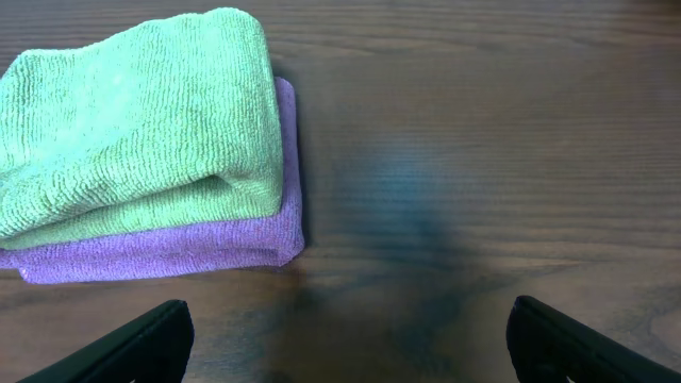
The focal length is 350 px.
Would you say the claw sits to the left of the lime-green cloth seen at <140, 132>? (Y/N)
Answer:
N.
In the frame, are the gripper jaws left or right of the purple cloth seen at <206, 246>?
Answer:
Right.
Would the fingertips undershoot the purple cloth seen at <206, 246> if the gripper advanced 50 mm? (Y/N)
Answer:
Y.
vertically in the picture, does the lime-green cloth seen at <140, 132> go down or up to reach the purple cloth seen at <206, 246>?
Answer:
Down.
